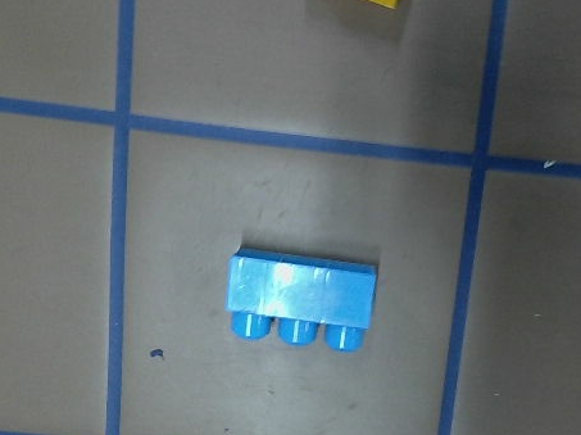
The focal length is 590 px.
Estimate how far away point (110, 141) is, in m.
0.398
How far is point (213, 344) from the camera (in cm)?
42.5
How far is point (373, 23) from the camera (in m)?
0.390
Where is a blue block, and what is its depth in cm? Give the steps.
Location: (307, 291)
Opposite edges: (228, 291), (371, 310)
Size in the image = √((371 - 228)² + (310 - 291)²) = 144 px
Real size ≈ 9.4 cm
Depth = focal length × real size / size in the image = 590 × 9.4 / 144 = 38.5 cm
